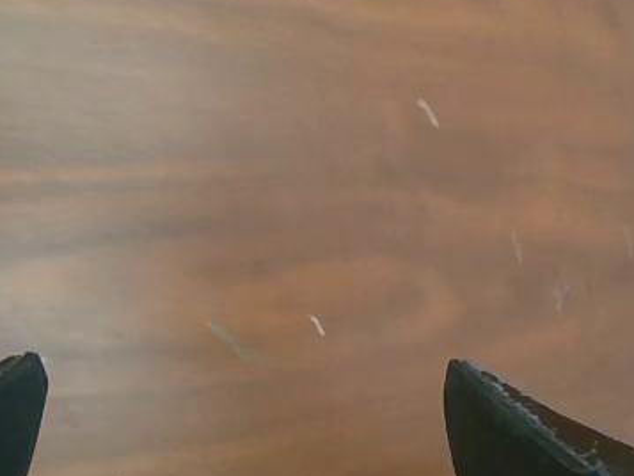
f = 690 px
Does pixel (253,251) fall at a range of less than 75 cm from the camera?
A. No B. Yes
B.
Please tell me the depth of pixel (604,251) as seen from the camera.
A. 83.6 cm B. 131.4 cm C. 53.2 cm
C.
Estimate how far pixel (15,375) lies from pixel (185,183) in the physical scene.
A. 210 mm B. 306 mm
A.
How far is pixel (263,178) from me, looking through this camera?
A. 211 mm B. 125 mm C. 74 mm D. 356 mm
D.
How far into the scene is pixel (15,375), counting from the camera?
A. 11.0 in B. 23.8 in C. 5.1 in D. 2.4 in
C.
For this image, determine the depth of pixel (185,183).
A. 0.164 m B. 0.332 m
B.
